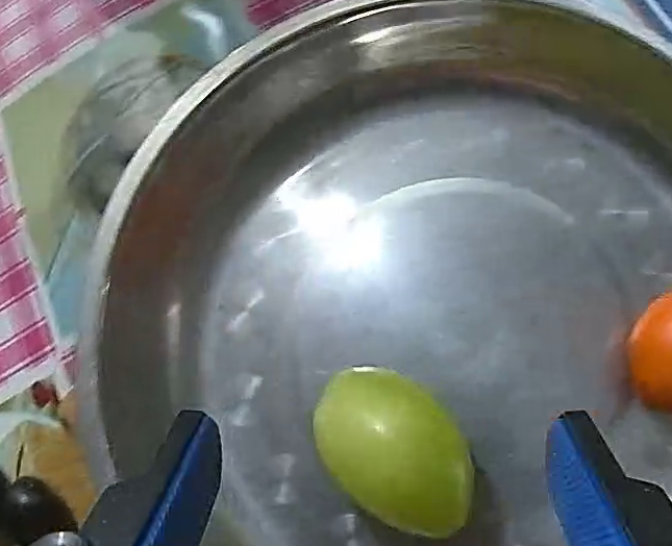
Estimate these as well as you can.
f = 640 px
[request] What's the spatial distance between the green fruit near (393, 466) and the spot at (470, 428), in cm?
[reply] Roughly 4.4 centimetres.
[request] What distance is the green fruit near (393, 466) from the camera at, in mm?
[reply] Roughly 161 millimetres.
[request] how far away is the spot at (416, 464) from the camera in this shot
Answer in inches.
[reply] Roughly 6.3 inches.
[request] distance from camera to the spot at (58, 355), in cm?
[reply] Roughly 22.5 centimetres.
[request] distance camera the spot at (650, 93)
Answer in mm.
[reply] Roughly 189 millimetres.
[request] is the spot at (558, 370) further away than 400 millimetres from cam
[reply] No.
